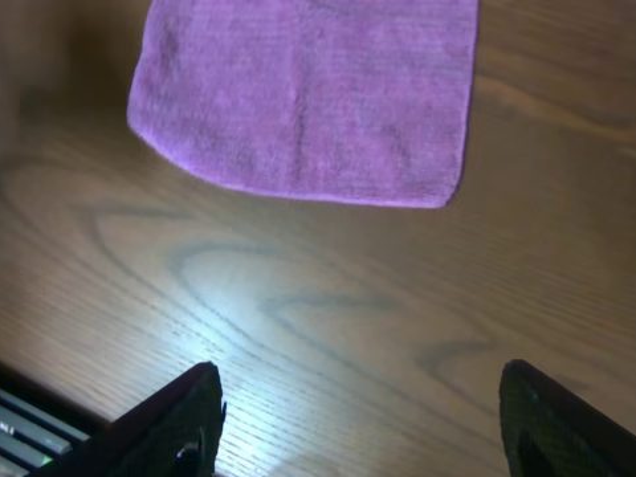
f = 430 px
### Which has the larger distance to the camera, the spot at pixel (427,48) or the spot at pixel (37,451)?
The spot at pixel (37,451).

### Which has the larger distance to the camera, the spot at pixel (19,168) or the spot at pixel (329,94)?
The spot at pixel (19,168).

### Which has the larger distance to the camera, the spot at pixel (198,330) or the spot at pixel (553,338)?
The spot at pixel (198,330).

